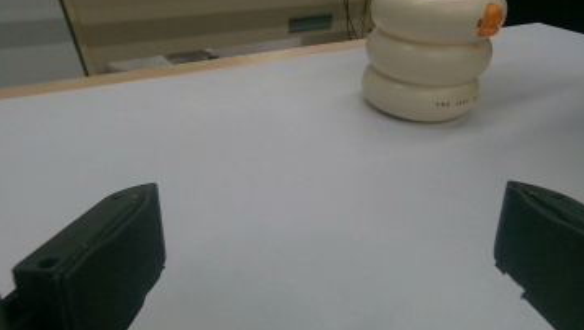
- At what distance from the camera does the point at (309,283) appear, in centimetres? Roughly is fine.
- It's 17 centimetres away.
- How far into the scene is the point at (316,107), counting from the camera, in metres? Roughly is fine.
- 0.32 metres from the camera.
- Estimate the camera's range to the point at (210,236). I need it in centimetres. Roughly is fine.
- It's 19 centimetres away.
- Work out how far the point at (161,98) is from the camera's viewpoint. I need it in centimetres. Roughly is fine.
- About 33 centimetres from the camera.
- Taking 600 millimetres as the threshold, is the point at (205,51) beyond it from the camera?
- yes
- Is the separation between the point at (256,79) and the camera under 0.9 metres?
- yes
